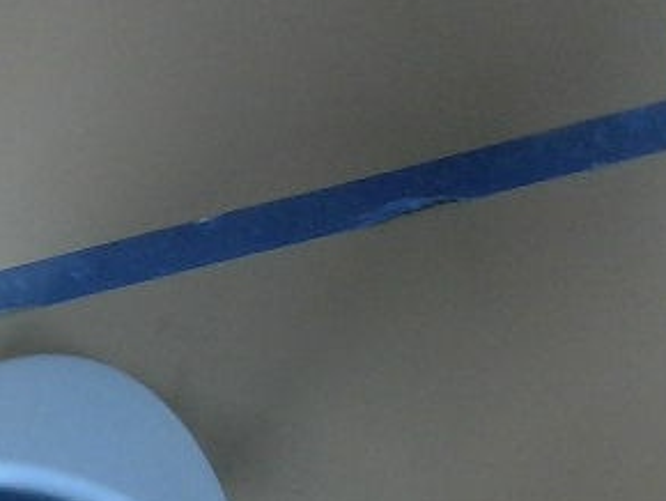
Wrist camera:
Input: What's the distance from my viewpoint to pixel 251,240?
Output: 22.1 cm
Input: How far is pixel 180,306 located from pixel 329,95?
Output: 5.3 cm
Input: What distance separates pixel 180,306 from the camera?
Output: 22.1 cm
Input: What distance is pixel 329,95 from the camera at?
Output: 21.9 cm
Input: Is the camera more than 40 cm away from pixel 499,35? (Y/N)
Output: N
Input: Measure the straight-line distance from pixel 251,240 to pixel 285,240.
Output: 0.7 cm
